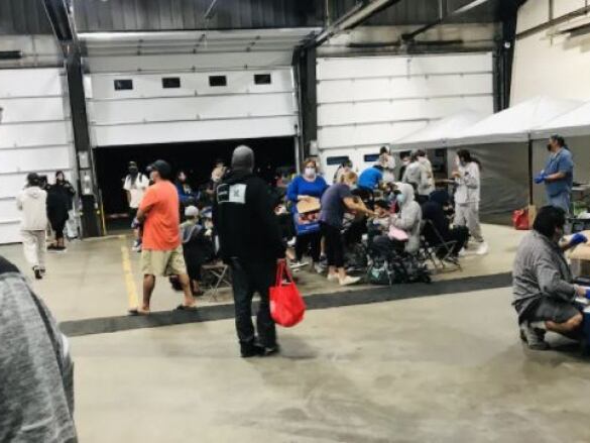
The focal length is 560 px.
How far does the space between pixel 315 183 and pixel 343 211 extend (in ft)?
4.27

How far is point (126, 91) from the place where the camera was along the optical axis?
1325 centimetres

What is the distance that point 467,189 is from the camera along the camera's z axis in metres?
8.60

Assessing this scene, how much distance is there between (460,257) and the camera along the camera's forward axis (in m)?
8.27

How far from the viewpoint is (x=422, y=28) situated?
13973 millimetres

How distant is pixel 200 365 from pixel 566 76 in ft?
40.8

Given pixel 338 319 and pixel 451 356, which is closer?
pixel 451 356

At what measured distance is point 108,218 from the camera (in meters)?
16.3

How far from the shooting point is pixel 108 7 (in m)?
12.1

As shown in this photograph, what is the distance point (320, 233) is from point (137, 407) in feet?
14.3

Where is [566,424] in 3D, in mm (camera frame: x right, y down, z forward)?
(1531, 1145, 3250)

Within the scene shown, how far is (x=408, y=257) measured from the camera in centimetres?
688

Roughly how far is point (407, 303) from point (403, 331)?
3.18 feet

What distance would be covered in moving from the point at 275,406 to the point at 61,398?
3.04 meters

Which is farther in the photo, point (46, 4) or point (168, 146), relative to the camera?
point (168, 146)

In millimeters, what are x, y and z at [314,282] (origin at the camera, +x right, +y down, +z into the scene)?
(242, 769, 7176)

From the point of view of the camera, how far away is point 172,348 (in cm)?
482

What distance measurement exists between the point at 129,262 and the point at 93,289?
1.92 meters

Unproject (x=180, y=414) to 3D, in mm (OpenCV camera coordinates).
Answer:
(-732, 1226, 3561)

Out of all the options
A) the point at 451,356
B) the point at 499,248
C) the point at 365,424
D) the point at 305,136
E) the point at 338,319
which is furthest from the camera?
the point at 305,136

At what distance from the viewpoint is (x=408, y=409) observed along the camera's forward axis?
351 centimetres

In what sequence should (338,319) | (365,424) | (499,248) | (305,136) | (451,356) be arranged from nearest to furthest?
(365,424), (451,356), (338,319), (499,248), (305,136)
